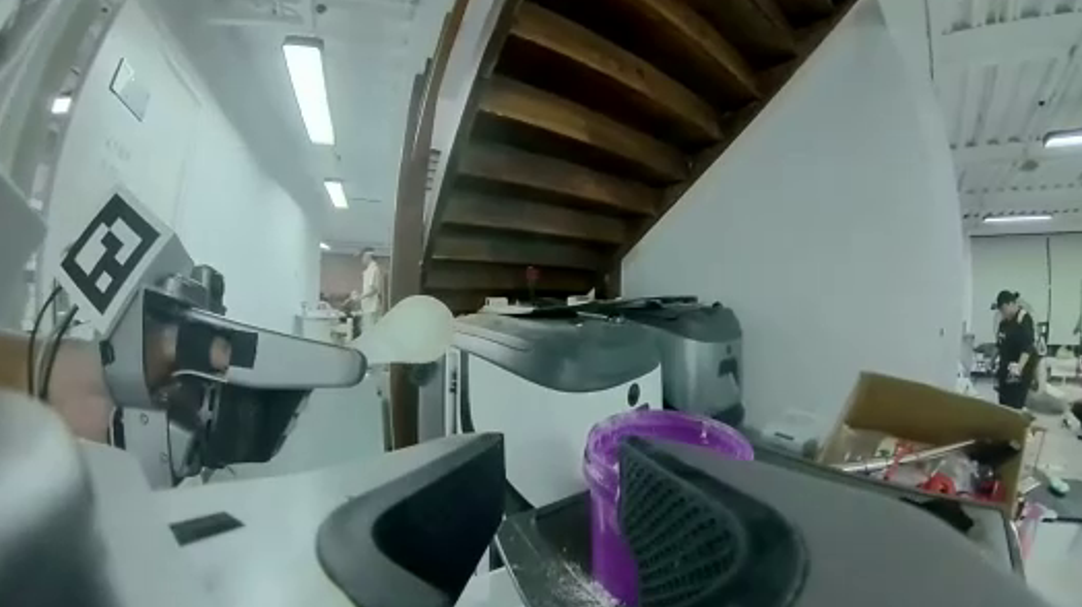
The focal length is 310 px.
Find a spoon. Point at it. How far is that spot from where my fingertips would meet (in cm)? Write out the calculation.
Where the fingertips would meet: at (538, 432), depth ≈ 10.7 cm
Spoon: at (407, 329), depth ≈ 20.0 cm
Ahead = object depth − fingertip depth = 20.0 − 10.7 = 9.3 cm
Right of the fingertips ≈ -9.5 cm
Down from the fingertips ≈ -2.3 cm
Total distance = √(ahead² + right² + down²) = √(9.3² + (-9.5)² + (-2.3)²) = 13.5 cm
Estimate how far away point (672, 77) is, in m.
1.176
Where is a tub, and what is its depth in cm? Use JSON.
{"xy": [610, 539], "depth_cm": 25.0}
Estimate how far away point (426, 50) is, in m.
1.352
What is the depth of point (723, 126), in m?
1.386
